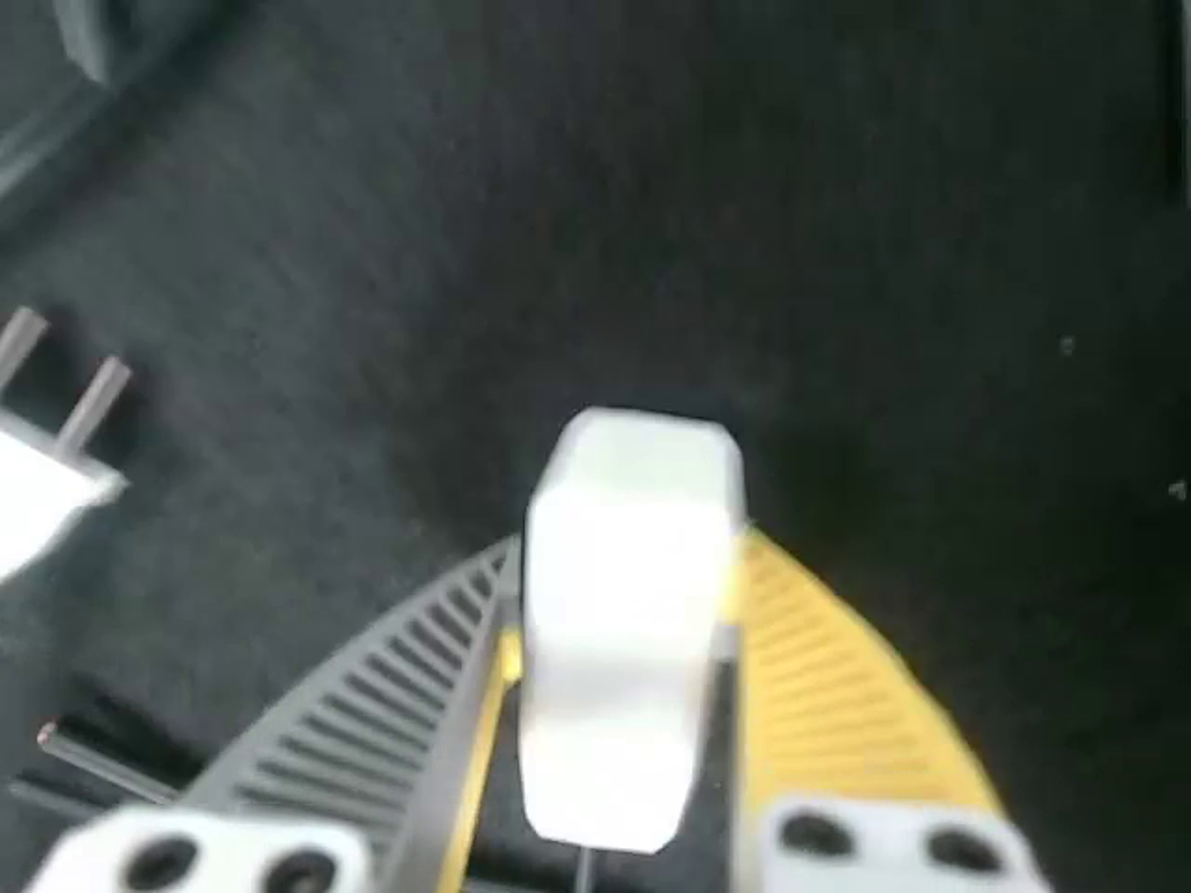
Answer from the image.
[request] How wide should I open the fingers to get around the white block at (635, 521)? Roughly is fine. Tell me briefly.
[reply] Roughly 0.02 metres.
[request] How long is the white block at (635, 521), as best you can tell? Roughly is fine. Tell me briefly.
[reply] Roughly 0.06 metres.
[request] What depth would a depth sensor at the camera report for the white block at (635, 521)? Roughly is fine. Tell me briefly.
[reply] Approximately 0.10 metres.
